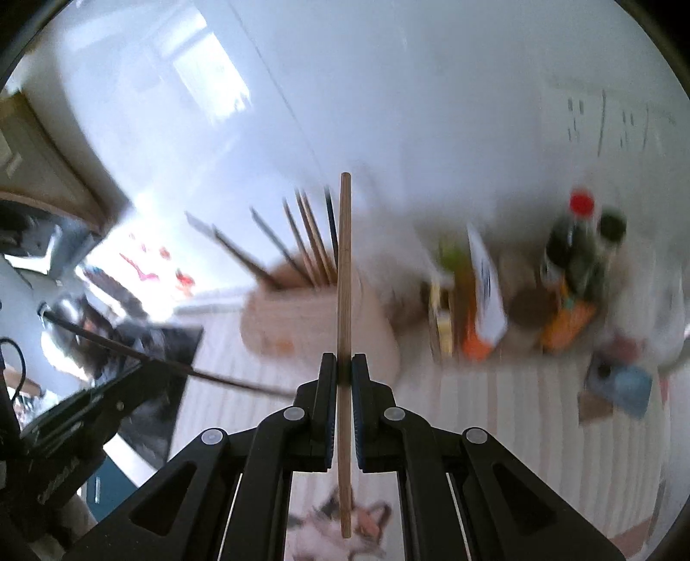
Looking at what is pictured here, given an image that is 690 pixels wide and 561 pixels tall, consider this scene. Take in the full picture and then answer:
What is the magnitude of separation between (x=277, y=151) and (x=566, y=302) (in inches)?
15.16

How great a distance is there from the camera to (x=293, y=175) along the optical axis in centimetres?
30.4

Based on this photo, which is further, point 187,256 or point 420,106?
point 187,256

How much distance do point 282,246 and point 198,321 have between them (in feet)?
1.29

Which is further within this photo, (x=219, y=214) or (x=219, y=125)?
(x=219, y=214)

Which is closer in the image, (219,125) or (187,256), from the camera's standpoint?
(219,125)

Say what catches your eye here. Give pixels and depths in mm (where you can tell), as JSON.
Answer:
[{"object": "white carton", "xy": [487, 294], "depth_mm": 243}, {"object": "light wooden chopstick", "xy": [345, 268]}]

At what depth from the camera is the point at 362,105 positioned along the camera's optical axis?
0.22 m

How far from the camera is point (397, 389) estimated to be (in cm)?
37.9

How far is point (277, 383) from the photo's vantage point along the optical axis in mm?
457

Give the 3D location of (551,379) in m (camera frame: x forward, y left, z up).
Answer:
(0.292, -0.310, -0.129)

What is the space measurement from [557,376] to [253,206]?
1.717ft

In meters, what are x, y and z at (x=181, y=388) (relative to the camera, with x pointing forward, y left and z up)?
(0.531, 0.398, -0.234)

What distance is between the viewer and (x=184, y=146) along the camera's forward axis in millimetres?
267

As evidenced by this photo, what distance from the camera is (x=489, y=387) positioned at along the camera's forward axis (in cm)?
32.9

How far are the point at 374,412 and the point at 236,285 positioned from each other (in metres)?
0.55

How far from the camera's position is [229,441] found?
66 millimetres

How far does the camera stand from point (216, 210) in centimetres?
36.9
